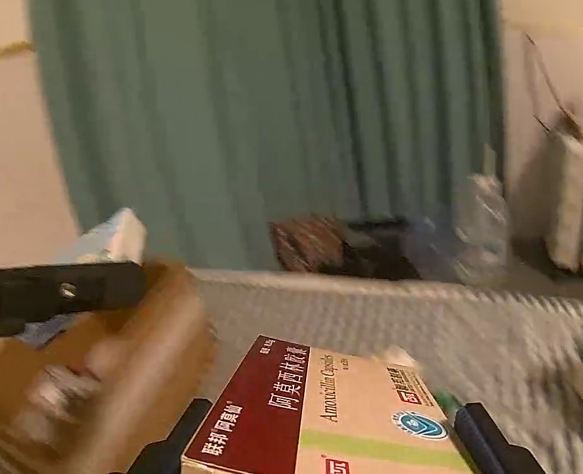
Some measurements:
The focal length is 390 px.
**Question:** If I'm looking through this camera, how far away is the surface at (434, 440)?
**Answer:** The depth is 3.5 in.

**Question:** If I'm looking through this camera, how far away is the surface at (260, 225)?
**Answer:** The depth is 61.4 in.

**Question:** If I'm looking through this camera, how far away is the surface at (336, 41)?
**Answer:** The depth is 73.6 in.

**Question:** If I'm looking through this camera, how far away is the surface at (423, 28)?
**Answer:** The depth is 66.5 in.

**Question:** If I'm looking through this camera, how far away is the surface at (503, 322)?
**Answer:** The depth is 17.1 in.

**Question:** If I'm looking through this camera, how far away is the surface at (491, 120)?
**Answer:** The depth is 66.5 in.

